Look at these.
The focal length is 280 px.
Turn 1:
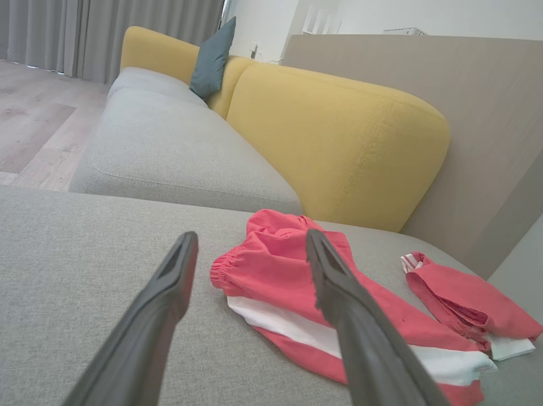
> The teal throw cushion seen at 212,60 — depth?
About 172.7 cm
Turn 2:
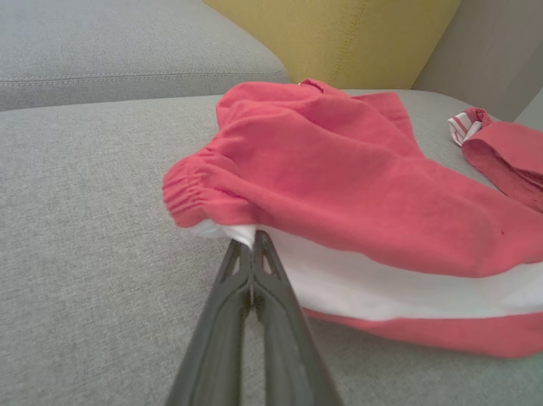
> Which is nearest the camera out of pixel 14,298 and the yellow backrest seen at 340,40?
Pixel 14,298
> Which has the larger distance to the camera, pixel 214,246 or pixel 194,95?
Pixel 194,95
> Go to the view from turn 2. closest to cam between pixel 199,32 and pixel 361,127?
Pixel 361,127
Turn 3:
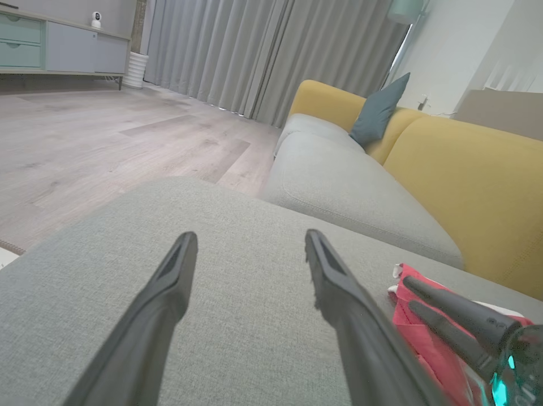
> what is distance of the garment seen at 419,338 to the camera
About 24.9 cm
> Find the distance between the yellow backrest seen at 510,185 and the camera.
About 77.1 cm
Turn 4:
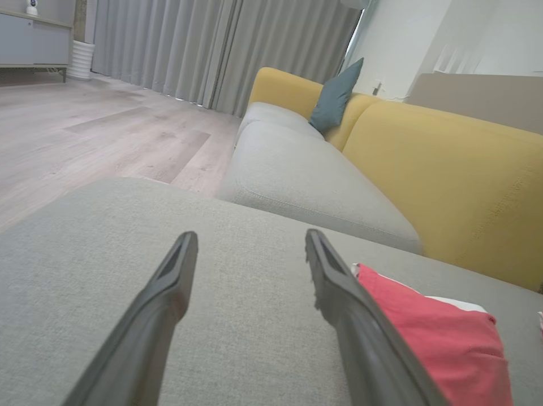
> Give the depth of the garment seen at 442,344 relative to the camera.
About 23.7 cm
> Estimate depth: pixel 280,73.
About 280.7 cm
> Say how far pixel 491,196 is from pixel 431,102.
About 110.8 cm
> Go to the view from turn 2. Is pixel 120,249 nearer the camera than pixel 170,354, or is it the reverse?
Pixel 170,354
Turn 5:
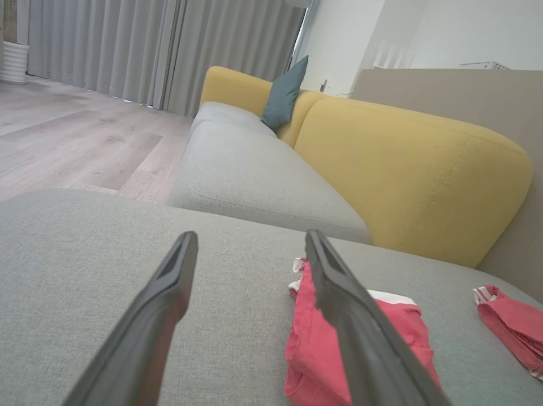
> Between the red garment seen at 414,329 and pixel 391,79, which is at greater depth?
Pixel 391,79
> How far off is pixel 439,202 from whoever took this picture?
About 71.5 cm
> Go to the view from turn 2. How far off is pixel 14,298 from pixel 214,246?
About 9.6 cm
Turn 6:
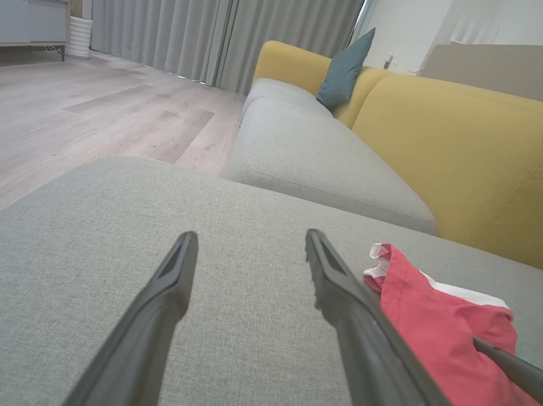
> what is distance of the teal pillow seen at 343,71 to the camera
About 181.3 cm
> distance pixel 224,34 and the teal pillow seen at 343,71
About 211.8 cm
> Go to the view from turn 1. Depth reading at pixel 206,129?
About 100.6 cm
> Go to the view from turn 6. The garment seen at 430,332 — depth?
About 22.0 cm
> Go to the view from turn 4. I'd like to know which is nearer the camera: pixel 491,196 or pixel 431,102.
Pixel 491,196
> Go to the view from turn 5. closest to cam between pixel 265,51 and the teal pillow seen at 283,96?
The teal pillow seen at 283,96
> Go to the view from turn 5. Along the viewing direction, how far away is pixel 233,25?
About 328.6 cm
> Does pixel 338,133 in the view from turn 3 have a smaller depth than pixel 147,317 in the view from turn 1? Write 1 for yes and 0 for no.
0
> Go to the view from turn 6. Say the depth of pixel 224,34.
About 327.5 cm
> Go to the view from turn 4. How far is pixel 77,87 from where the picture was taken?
About 243.1 cm
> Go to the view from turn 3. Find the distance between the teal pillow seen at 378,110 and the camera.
About 190.8 cm
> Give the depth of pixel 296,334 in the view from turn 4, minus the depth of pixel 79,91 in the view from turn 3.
-193.7 cm
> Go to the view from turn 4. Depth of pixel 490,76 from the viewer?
About 122.4 cm
